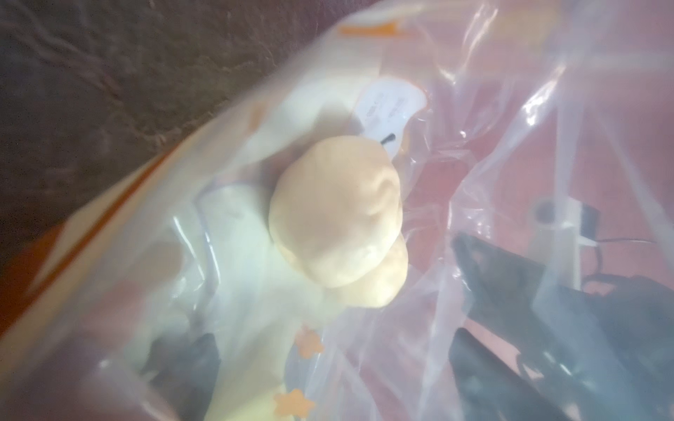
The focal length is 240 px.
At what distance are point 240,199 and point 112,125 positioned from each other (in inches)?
1.66

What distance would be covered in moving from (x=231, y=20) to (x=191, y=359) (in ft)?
0.375

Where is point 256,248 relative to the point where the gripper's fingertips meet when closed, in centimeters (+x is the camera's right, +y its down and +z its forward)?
(-3.4, -3.4, 0.8)

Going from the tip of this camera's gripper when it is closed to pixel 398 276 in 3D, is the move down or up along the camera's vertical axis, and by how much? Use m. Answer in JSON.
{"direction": "up", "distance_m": 0.020}

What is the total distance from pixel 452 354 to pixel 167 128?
0.430 ft

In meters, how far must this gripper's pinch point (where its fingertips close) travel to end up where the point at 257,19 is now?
0.131

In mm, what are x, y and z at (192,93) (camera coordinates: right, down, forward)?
(-46, -36, 78)

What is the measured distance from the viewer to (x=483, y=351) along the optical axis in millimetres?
81

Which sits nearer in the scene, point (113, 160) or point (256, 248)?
point (113, 160)

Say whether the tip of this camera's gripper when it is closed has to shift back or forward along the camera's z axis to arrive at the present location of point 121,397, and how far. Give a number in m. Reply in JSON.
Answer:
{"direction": "back", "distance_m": 0.037}

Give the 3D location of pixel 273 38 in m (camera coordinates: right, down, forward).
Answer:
(-0.029, -0.076, 0.112)

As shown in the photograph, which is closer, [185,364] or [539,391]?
[185,364]

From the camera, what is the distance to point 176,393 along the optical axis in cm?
7.1

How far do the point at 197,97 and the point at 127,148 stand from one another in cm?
2.8

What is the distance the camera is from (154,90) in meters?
0.066

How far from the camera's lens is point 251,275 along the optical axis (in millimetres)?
103

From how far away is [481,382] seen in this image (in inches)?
3.07

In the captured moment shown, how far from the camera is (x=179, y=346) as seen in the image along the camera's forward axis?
78mm

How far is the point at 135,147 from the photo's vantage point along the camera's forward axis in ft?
0.209

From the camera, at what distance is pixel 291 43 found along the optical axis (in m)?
0.124

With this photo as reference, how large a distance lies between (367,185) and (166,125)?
7.1 centimetres

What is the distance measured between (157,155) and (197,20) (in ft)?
0.140

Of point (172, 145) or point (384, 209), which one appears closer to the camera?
point (172, 145)

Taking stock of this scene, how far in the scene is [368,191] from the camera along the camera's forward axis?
98 mm

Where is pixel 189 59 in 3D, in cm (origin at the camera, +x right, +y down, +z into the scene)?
(-4.6, -4.4, 7.4)

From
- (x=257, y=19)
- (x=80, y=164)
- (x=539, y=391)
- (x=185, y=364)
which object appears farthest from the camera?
(x=539, y=391)

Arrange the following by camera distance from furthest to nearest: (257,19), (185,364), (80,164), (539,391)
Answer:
(539,391) → (257,19) → (185,364) → (80,164)
